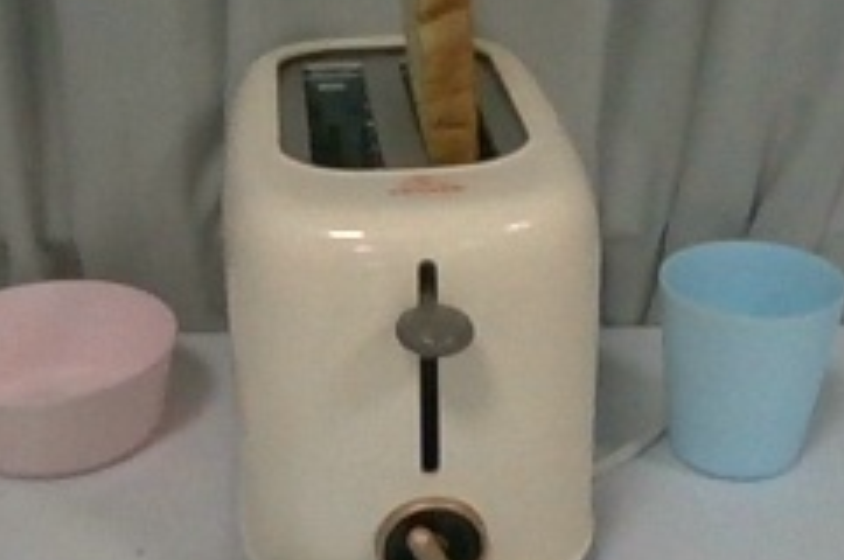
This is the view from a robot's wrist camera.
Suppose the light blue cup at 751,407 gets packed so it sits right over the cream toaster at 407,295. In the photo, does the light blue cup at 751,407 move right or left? Left
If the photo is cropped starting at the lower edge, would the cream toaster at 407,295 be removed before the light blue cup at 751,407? No
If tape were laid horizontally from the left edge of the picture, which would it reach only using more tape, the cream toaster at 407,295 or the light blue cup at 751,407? The light blue cup
